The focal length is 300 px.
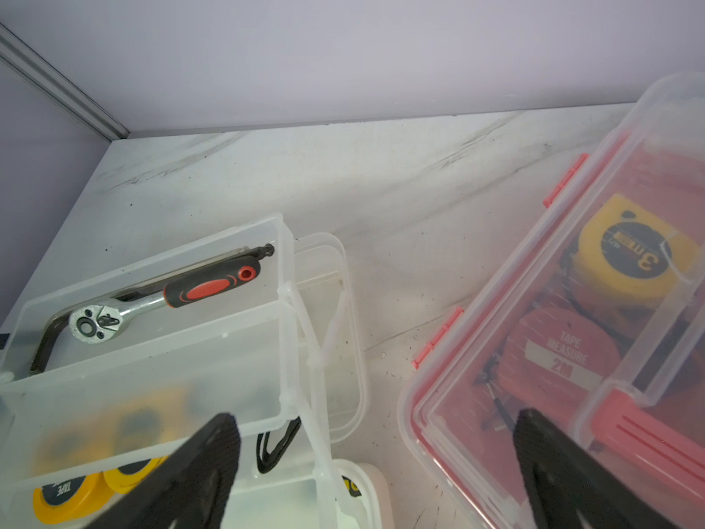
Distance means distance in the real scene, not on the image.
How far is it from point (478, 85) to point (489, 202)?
0.136 meters

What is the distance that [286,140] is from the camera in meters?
0.441

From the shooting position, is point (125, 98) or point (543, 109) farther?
point (125, 98)

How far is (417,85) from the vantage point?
0.350 meters

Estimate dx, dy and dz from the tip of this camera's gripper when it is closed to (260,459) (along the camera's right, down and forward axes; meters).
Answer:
(-0.085, 0.106, 0.167)

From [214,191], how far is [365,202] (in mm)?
234

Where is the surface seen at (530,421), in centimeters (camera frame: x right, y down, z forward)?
(5.3, 4.4, 8.5)

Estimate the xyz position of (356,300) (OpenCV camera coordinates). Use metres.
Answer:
(0.006, 0.034, 0.307)

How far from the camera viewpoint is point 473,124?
1.147 feet

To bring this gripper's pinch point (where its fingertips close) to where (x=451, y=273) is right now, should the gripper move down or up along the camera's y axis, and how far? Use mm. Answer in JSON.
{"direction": "up", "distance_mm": 42}

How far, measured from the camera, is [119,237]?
464mm

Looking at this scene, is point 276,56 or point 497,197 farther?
point 276,56

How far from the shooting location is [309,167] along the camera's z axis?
0.404m

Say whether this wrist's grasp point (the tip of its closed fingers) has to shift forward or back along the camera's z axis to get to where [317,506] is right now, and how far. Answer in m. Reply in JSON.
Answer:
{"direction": "forward", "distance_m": 0.151}

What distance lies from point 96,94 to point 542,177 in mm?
665

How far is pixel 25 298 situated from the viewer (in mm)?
467

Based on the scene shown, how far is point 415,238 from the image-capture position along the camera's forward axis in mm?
314

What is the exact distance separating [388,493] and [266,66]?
1.475 ft

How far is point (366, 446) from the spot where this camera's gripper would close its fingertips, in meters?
0.182

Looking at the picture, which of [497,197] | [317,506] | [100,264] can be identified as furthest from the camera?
[100,264]

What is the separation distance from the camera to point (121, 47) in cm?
41.9

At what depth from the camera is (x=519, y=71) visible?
1.019ft

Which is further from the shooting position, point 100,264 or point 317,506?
point 100,264

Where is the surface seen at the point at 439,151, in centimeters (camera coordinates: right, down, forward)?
(10.6, -12.6, 34.8)

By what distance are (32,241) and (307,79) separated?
514 mm

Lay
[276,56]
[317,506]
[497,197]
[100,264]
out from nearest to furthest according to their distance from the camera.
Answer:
[317,506] < [497,197] < [276,56] < [100,264]

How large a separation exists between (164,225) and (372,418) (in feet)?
1.257
